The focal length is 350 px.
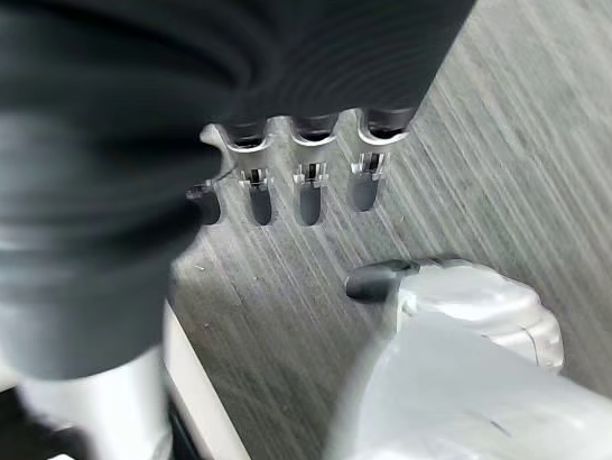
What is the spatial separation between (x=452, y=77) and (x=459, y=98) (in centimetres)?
3.4

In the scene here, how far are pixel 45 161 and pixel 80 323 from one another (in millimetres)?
36

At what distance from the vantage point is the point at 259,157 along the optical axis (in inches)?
6.72

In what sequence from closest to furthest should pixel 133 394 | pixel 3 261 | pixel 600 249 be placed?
pixel 3 261, pixel 133 394, pixel 600 249

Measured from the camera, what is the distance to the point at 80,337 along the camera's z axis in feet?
0.218

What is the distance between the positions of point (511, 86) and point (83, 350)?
0.687m

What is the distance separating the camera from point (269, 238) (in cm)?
65.2

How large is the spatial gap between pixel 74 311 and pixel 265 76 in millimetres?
58

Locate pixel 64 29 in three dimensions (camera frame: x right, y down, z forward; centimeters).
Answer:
(-2.5, -2.1, 3.7)

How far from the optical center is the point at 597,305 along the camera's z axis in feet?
1.886

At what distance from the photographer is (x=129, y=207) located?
0.198 ft

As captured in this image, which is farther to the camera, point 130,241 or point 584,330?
point 584,330

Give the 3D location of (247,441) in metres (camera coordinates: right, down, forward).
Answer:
(-0.115, 0.416, 0.658)

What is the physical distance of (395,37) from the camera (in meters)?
0.073

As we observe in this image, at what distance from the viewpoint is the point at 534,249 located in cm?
58.8

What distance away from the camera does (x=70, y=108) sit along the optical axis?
4.3cm

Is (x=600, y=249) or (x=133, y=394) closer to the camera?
(x=133, y=394)
